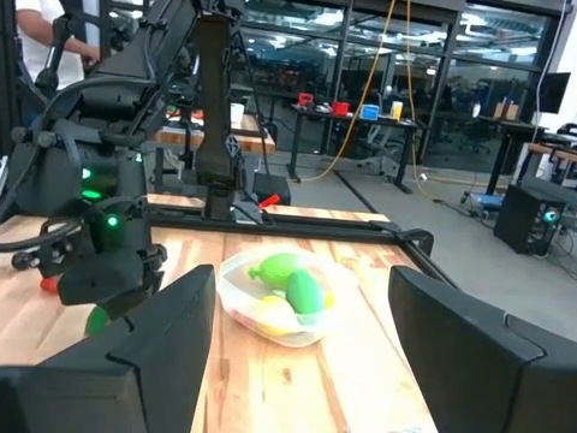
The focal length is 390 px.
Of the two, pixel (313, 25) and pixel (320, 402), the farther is pixel (313, 25).
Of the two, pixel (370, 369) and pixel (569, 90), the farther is pixel (569, 90).
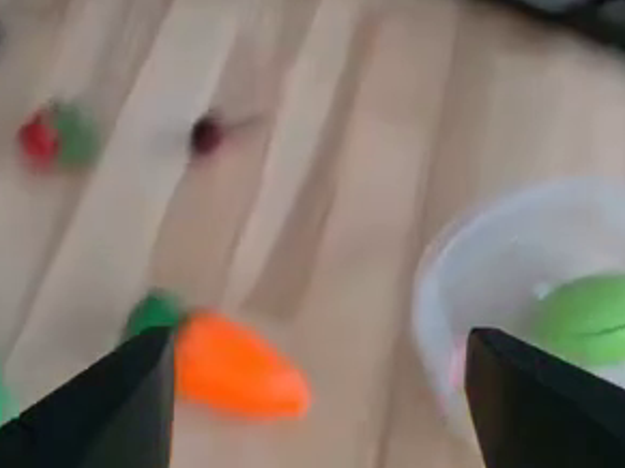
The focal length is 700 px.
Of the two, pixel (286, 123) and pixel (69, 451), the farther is pixel (286, 123).
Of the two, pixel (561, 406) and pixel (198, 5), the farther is pixel (198, 5).
